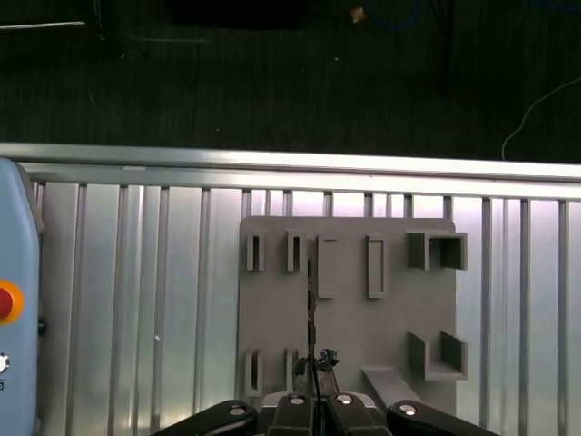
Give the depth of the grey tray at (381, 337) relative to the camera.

It's roughly 0.341 m from the lens.

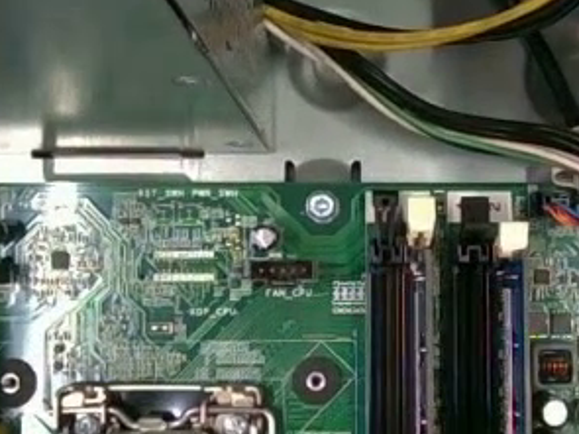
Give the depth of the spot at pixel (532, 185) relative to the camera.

It's roughly 0.192 m from the lens.

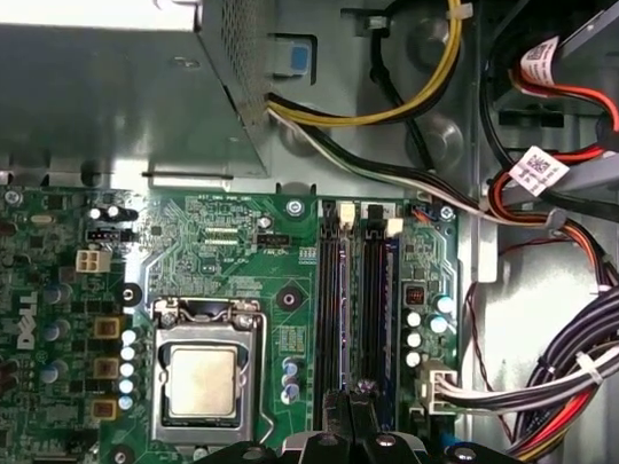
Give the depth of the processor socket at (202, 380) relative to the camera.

It's roughly 0.207 m from the lens.

